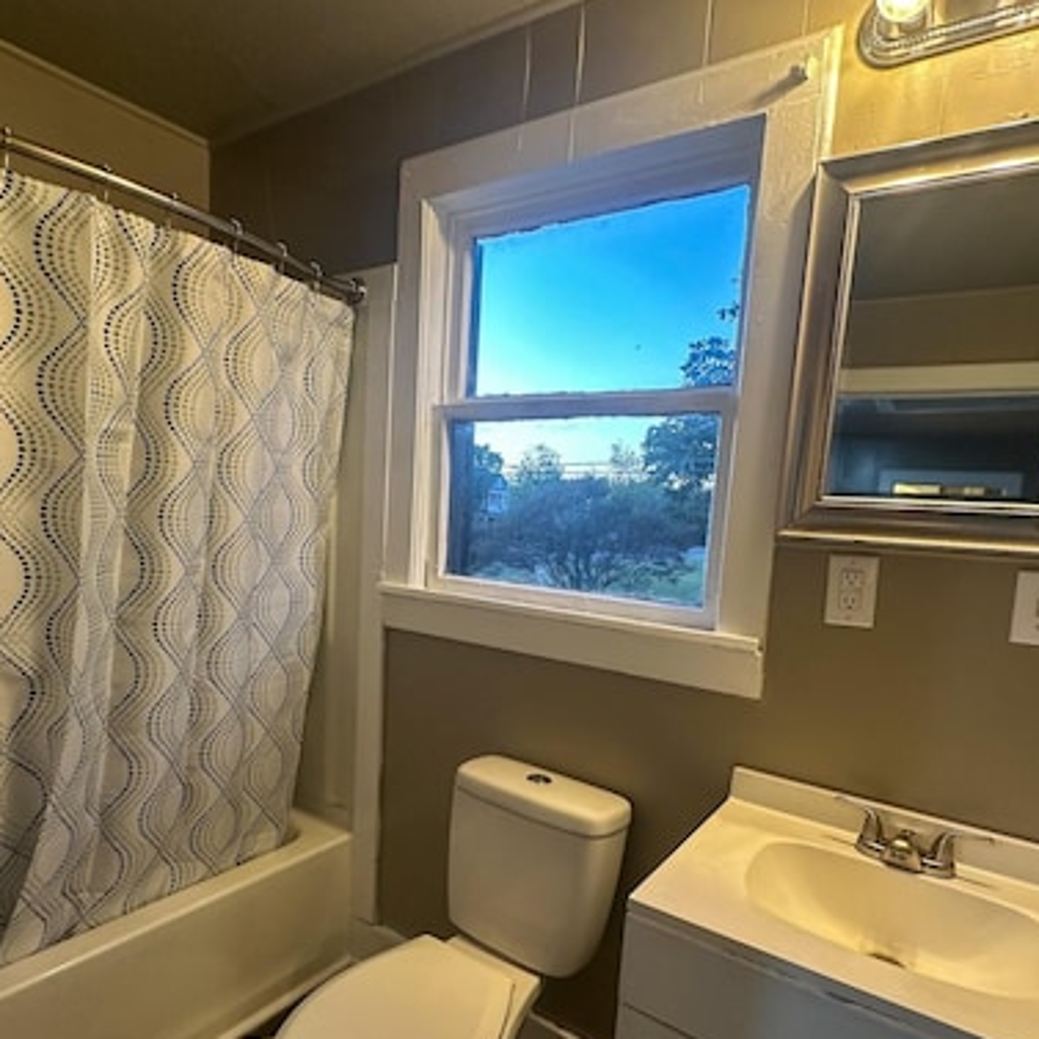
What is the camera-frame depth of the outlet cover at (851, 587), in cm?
126.6
